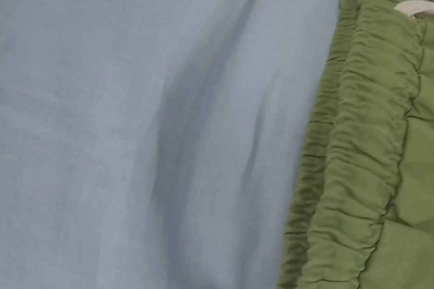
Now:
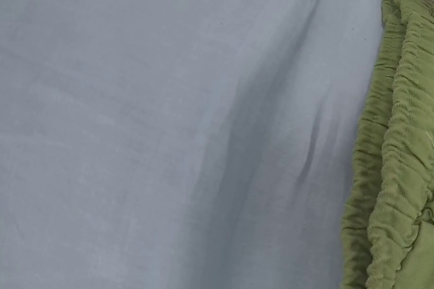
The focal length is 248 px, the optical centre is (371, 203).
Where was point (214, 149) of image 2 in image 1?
[147, 152]
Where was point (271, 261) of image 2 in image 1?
[215, 265]
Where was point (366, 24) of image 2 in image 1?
[319, 5]
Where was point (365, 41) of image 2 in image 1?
[318, 23]
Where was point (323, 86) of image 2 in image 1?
[267, 74]
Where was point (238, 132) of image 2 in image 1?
[171, 131]
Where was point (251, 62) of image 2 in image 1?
[186, 56]
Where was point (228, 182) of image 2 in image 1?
[163, 185]
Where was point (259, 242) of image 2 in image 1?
[200, 247]
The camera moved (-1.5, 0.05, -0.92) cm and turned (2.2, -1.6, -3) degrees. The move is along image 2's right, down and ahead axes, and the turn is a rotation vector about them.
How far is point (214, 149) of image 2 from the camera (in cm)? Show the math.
In image 1: (147, 152)
Lens distortion: too large to triangulate
Depth ≈ 6.9 cm
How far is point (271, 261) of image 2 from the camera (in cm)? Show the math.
In image 1: (215, 265)
Lens distortion: too large to triangulate
Depth ≈ 8.0 cm
